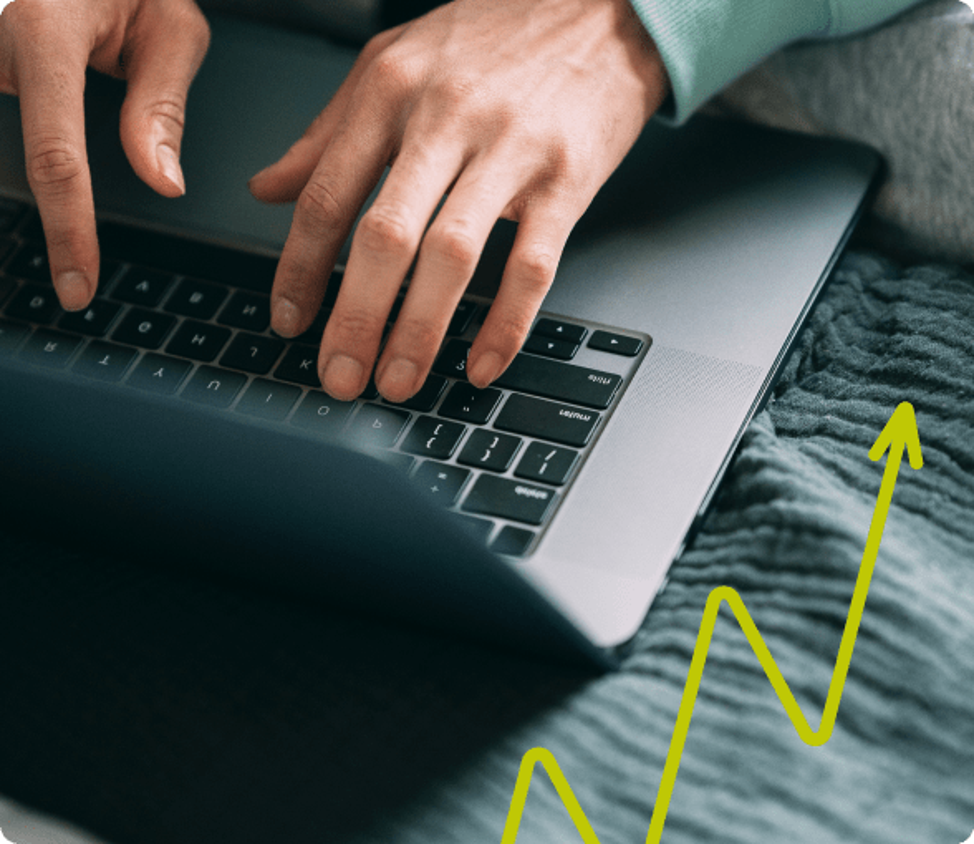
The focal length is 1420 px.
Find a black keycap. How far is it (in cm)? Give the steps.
Pixel: (560, 382)
Edges: (502, 373), (615, 390)
Apparent size = √((615 - 502)² + (390 - 373)²) = 114 px
Real size ≈ 3.5 cm
Distance from the camera = focal length × real size / apparent size = 1420 × 3.5 / 114 = 43.6 cm
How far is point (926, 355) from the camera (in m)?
0.43
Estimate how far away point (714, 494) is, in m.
0.41
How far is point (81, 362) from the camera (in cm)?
46.0
